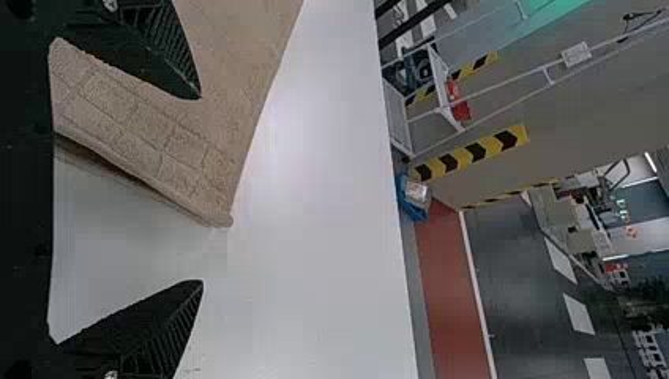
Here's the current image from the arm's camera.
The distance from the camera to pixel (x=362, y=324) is 0.3m.
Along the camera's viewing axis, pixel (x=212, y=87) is 0.3m out.
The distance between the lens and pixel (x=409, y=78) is 2.8m.
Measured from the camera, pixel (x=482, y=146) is 2.2m away.
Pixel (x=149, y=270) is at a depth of 0.2m.
